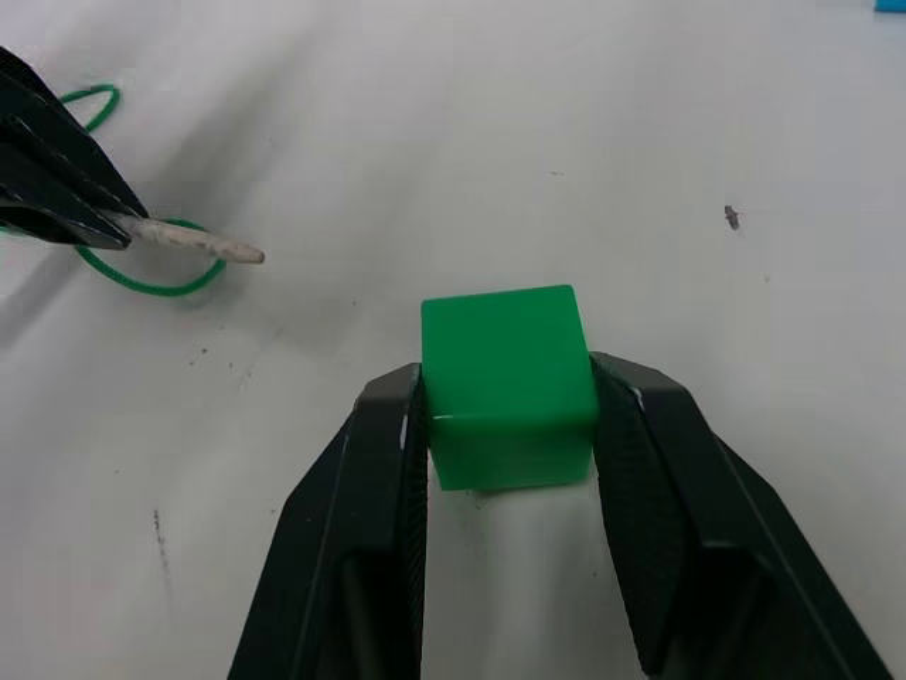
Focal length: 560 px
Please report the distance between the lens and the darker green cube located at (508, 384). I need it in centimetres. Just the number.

8.9

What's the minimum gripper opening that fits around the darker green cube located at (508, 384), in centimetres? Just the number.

2.7

